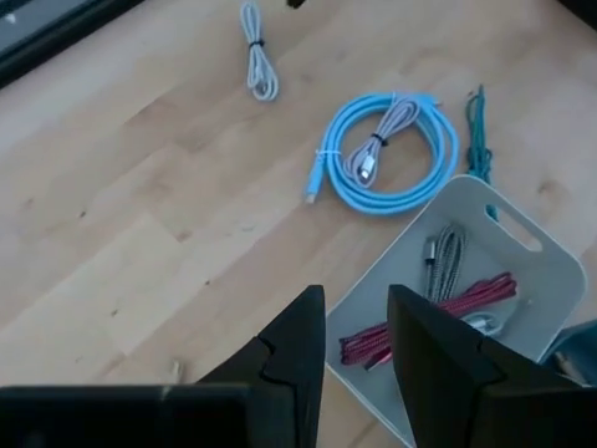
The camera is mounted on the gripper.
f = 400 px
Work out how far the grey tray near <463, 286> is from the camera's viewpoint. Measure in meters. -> It's about 0.37 meters away.
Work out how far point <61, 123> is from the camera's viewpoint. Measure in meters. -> It's about 0.42 meters away.
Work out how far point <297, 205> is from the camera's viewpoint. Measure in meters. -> It's about 0.40 meters away.
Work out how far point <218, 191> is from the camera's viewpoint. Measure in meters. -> It's about 0.41 meters away.
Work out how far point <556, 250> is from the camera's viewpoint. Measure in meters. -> It's about 0.32 meters away.
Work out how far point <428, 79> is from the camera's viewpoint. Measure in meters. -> It's about 0.46 meters away.
